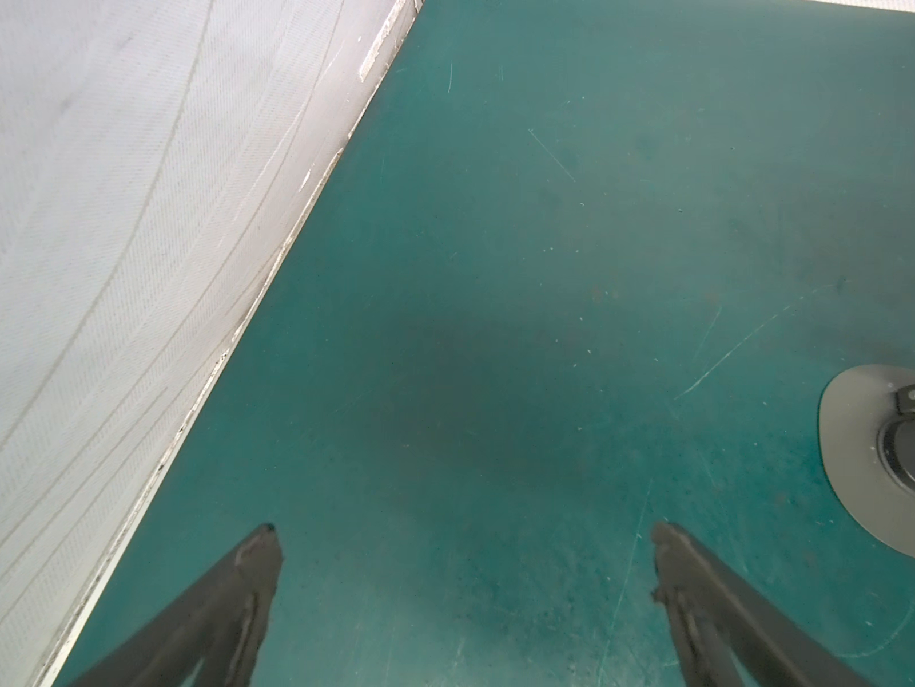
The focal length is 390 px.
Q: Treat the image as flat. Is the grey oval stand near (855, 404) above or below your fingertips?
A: above
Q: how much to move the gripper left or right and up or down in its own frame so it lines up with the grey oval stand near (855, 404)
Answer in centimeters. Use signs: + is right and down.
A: +19.4, +2.6
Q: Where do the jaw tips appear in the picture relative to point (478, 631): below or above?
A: above
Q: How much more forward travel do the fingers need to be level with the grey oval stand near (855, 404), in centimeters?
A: 9.1
